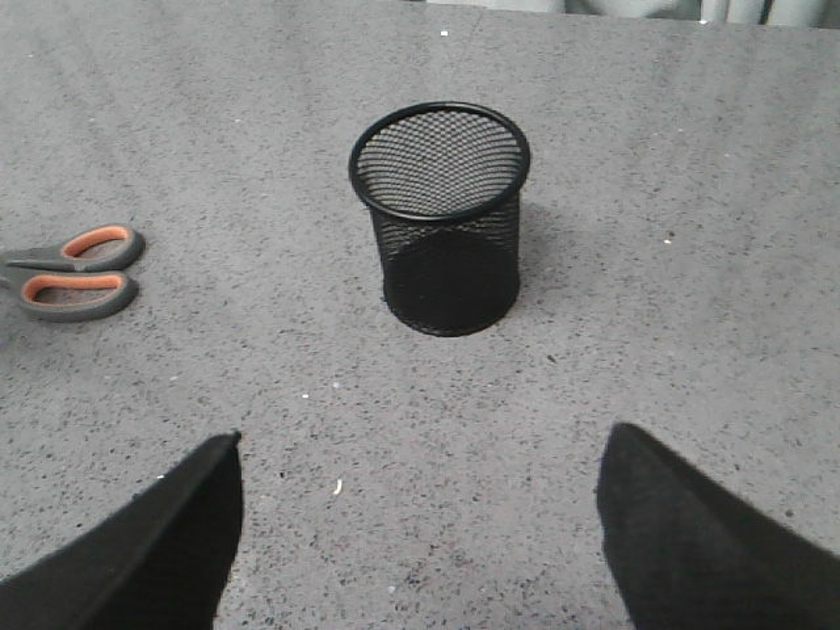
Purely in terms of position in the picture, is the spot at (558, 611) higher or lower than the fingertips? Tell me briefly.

The spot at (558, 611) is lower in the picture.

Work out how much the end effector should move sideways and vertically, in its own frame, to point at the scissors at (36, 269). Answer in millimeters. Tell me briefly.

It's 244 mm left and 55 mm down.

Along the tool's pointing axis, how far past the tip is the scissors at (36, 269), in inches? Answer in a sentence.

Along the gripper's pointing direction, the scissors at (36, 269) lies ahead of the fingertips by 11.8 in.

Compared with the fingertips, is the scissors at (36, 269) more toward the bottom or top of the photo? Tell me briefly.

The scissors at (36, 269) is closer to the top edge than the fingertips.

